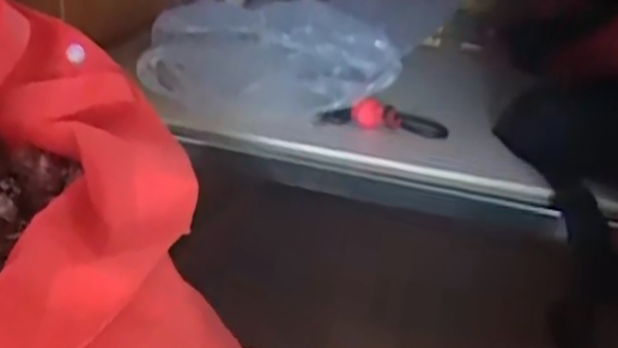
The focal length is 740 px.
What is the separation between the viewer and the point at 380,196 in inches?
25.67

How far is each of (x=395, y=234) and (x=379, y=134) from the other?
9.3cm

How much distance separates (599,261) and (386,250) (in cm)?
18.6

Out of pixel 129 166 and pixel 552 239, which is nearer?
pixel 129 166

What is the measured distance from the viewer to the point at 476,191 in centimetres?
63.6

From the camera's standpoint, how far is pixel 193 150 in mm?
683

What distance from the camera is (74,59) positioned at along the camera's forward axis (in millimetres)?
479

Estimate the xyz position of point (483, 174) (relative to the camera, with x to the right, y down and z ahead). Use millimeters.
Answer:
(148, 0, 638)

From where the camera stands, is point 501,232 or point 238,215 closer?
point 501,232

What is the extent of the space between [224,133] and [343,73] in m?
0.12

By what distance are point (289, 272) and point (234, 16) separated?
0.26 meters

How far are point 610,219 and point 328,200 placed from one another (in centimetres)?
23.6

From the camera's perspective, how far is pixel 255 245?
0.75 meters

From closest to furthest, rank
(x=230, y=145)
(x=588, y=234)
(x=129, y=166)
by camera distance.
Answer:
(x=129, y=166) → (x=588, y=234) → (x=230, y=145)

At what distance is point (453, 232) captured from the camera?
0.66 meters

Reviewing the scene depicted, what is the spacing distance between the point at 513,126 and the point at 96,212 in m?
0.52

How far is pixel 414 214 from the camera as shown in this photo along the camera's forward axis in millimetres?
654

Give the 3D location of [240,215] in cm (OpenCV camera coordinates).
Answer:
(-6.7, 4.1, 72.6)

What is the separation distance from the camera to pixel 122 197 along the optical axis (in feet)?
1.13

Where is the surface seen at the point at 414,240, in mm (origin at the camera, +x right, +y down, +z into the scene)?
(96, 61, 678)

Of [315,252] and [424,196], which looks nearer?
[424,196]

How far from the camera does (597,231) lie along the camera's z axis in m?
0.61

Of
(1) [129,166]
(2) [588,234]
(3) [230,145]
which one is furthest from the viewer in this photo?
(3) [230,145]
